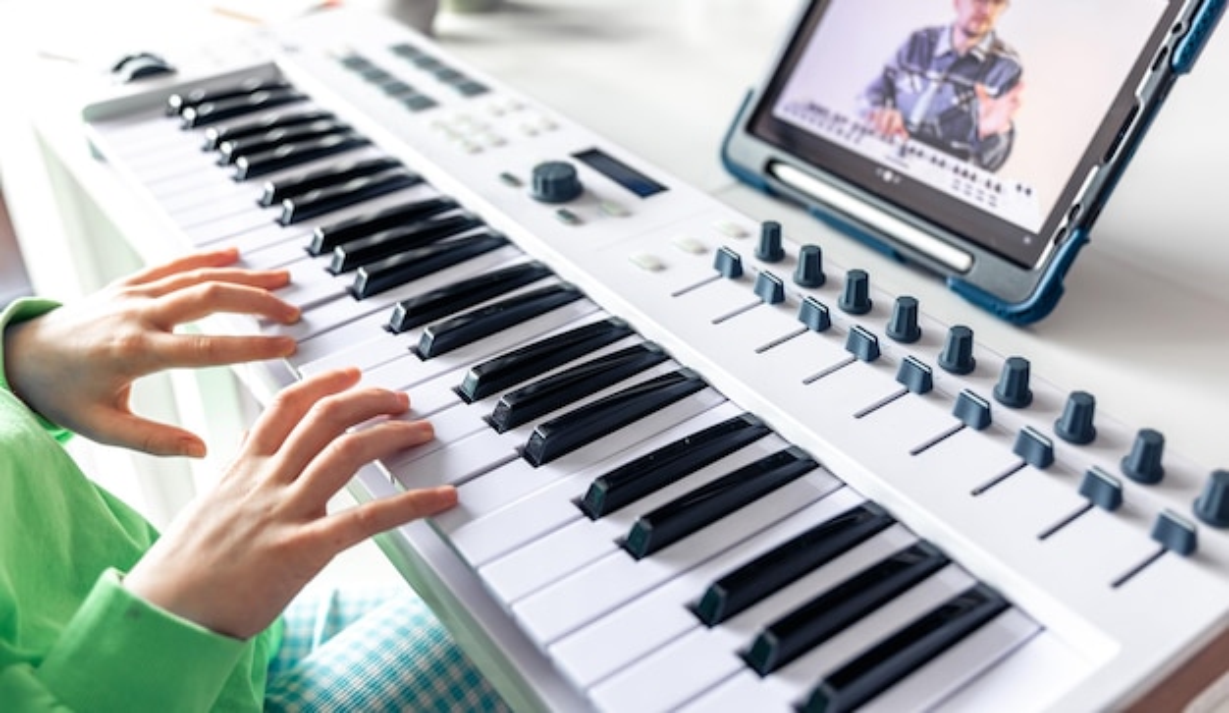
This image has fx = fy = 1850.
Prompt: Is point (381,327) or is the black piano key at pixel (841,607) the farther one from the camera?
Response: Point (381,327) is further away.

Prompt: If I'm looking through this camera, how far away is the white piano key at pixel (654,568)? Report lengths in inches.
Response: 25.5in, roughly.

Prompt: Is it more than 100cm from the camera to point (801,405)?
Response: no

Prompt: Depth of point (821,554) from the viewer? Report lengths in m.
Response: Point (821,554) sits about 0.648m away.

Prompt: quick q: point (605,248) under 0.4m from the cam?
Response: no

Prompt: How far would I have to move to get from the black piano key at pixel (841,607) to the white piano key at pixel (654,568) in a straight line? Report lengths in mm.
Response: My estimate is 67mm.

